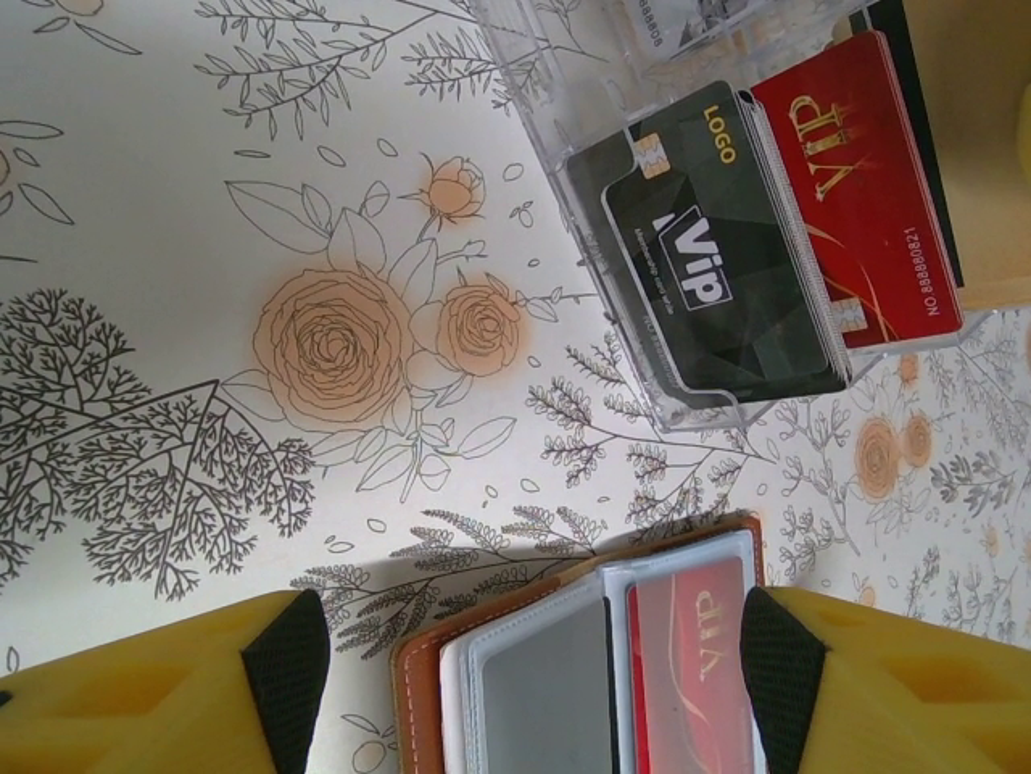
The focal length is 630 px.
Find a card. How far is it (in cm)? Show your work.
Pixel: (835, 108)
Edges: (816, 57), (910, 339)
Apparent span = √((910 - 816)² + (339 - 57)²) = 297 px
Real span ≈ 8.8 cm
Depth = focal length · real span / apparent span = 630 · 8.8 / 297 = 18.7 cm
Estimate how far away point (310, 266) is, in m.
0.154
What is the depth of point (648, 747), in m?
0.194
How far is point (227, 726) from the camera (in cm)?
6.6
